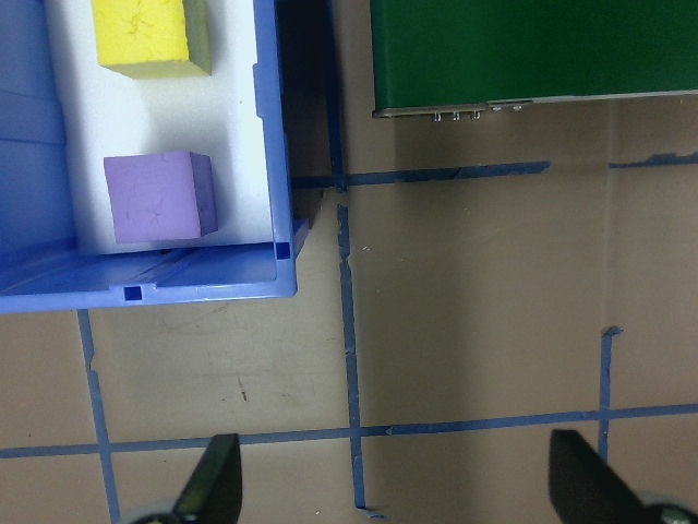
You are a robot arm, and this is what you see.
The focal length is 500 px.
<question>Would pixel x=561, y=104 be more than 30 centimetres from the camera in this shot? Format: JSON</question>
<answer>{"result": true}</answer>
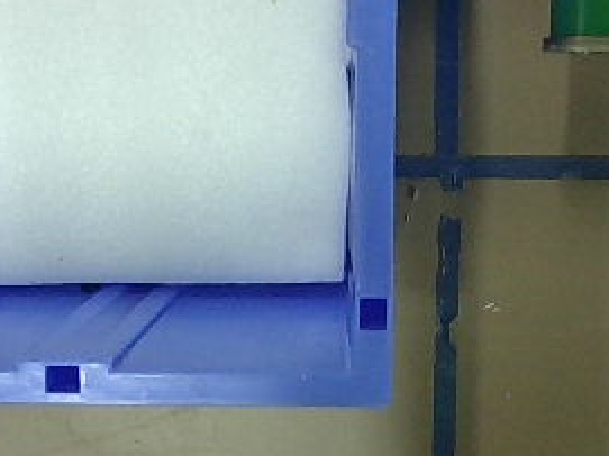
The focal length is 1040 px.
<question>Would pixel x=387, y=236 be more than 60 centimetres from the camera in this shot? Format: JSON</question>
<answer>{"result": false}</answer>
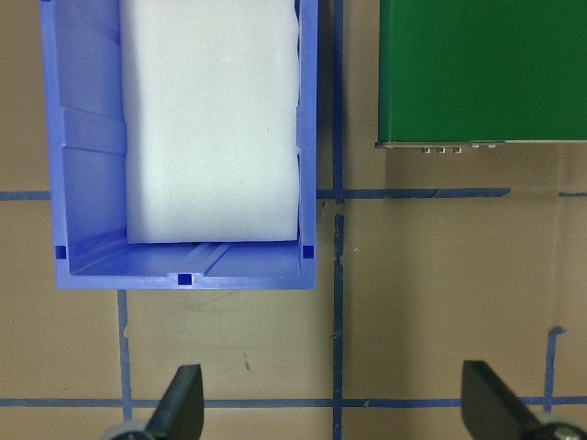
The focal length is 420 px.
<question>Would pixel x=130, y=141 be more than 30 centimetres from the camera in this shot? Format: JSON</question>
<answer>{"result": true}</answer>
